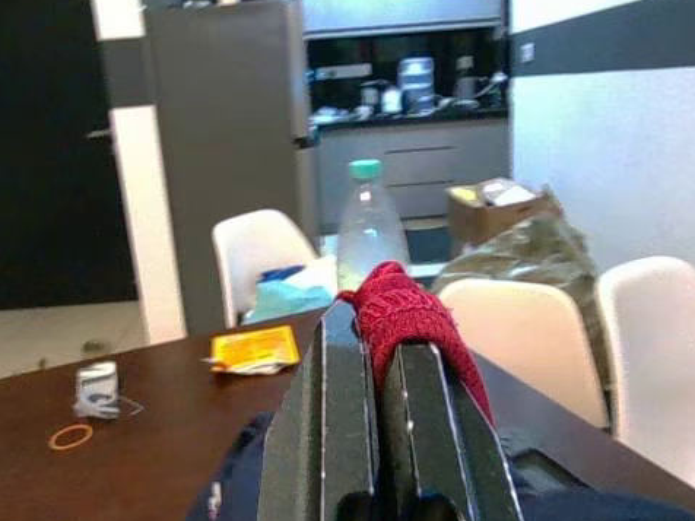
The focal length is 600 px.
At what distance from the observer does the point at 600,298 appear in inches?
34.70

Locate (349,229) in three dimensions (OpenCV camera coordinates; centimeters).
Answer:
(0.2, -3.3, 64.8)

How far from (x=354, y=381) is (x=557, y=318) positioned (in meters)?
0.92

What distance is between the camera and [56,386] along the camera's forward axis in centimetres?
78.5

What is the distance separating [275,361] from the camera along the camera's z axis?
805 millimetres

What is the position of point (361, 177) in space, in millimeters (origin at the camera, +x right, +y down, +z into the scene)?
(15, -92, 662)

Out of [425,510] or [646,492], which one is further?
[646,492]

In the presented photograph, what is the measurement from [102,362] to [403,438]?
84.9 centimetres

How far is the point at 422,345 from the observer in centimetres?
8.3

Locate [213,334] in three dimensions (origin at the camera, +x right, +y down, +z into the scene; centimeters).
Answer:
(-20.2, 11.2, 90.3)

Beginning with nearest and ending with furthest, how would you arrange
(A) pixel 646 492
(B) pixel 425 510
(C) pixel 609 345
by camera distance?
1. (B) pixel 425 510
2. (A) pixel 646 492
3. (C) pixel 609 345

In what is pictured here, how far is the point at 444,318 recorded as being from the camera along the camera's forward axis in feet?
0.29

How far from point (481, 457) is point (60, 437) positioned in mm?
705

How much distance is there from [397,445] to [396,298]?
0.02 meters

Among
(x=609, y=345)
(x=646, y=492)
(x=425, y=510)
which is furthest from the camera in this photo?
(x=609, y=345)

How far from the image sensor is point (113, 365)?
818mm

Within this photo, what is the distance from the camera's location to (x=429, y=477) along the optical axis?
69 millimetres

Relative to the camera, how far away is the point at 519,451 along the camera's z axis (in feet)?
1.88

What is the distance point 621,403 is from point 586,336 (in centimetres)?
13.1

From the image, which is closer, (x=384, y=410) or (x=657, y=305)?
(x=384, y=410)

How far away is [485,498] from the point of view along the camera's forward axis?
0.07 m

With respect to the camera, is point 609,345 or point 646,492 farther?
point 609,345
